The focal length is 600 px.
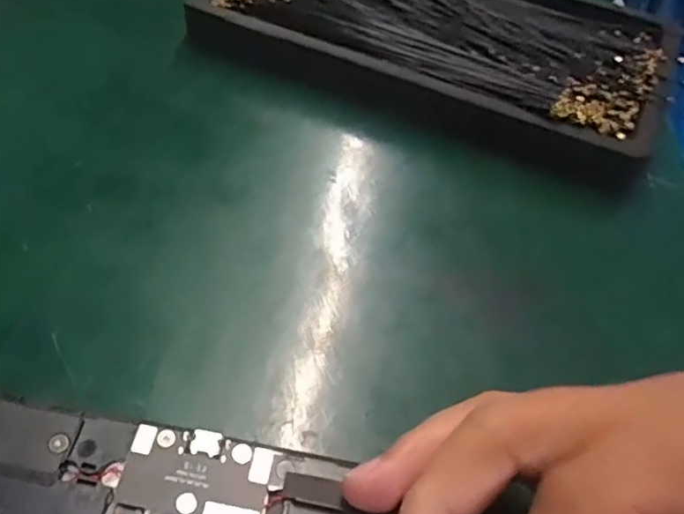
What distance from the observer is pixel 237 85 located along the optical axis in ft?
1.005

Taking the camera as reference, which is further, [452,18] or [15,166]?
[452,18]

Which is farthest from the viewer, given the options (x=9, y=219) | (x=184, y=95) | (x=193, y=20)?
(x=193, y=20)

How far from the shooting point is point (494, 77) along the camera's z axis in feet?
1.001

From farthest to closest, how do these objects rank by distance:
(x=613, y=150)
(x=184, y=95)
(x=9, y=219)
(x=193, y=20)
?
1. (x=193, y=20)
2. (x=184, y=95)
3. (x=613, y=150)
4. (x=9, y=219)

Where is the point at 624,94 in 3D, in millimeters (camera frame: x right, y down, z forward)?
(137, -79, 305)

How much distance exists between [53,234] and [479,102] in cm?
19.7

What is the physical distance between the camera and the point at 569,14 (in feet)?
1.205

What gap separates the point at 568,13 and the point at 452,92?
0.130 m

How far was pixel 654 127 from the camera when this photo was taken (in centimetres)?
29.4

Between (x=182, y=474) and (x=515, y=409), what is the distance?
0.268ft

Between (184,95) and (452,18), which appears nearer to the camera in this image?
(184,95)

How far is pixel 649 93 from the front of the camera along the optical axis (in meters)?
0.306

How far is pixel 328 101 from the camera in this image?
304mm

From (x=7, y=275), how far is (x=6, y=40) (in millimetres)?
173

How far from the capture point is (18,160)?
0.251 metres

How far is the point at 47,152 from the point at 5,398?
0.460ft

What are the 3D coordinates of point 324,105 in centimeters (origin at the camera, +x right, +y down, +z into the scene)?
(-0.9, -7.6, 30.3)

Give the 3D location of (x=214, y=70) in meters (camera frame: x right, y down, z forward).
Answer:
(-0.068, -0.098, 0.313)

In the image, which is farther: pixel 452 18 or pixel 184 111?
pixel 452 18

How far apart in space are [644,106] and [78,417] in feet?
0.936

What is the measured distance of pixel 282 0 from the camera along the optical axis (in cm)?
34.3

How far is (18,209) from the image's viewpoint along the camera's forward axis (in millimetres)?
232
